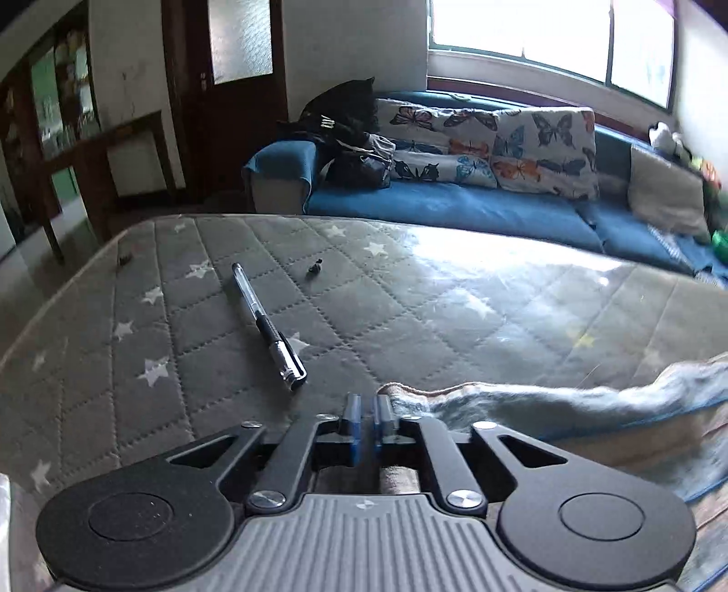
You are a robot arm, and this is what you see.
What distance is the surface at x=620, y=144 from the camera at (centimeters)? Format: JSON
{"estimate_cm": 127.8}
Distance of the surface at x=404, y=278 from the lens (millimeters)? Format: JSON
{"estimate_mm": 277}
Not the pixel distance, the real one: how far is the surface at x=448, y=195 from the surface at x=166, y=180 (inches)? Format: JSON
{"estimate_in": 80.8}
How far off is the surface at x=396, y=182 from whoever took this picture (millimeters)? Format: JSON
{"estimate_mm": 1326}
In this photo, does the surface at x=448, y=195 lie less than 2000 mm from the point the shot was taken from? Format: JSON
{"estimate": true}
